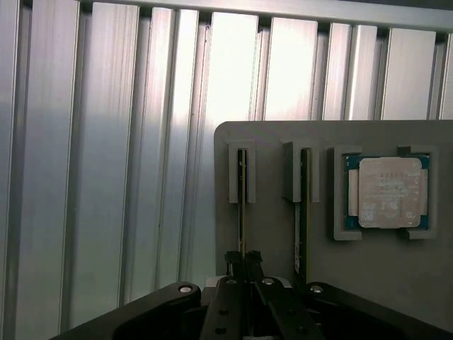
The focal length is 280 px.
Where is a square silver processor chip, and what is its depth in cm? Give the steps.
Position in the image: (392, 190)
Endpoints: (391, 157), (391, 227)
Apparent size = 227 − 157 = 70 px
Real size ≈ 4.3 cm
Distance from the camera = focal length × real size / apparent size = 280 × 4.3 / 70 = 17.2 cm
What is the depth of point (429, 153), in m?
0.169
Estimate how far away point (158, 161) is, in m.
0.188
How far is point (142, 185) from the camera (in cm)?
18.8
